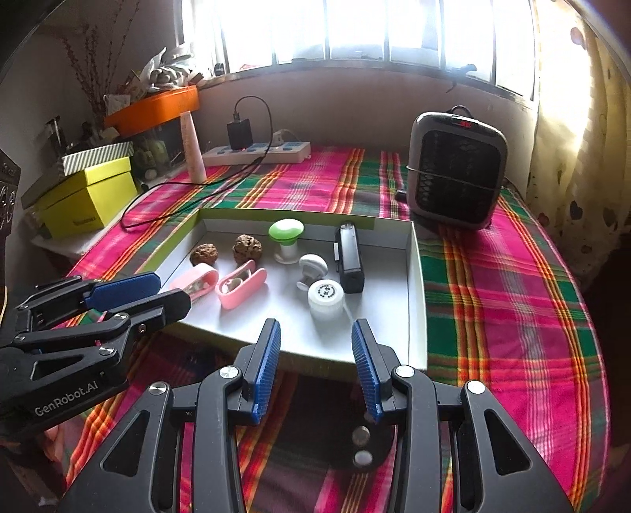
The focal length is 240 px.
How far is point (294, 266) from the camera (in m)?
0.226
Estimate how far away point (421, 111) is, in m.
0.439
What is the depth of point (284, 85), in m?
0.475
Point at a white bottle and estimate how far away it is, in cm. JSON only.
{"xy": [189, 137], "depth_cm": 35.1}
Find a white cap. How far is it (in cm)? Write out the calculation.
Pixel: (325, 296)
Edge pixels: (325, 279), (325, 319)
Apparent size = 319 - 279 = 40 px
Actual size ≈ 3.1 cm
Depth = focal length × actual size / apparent size = 240 × 3.1 / 40 = 18.6 cm
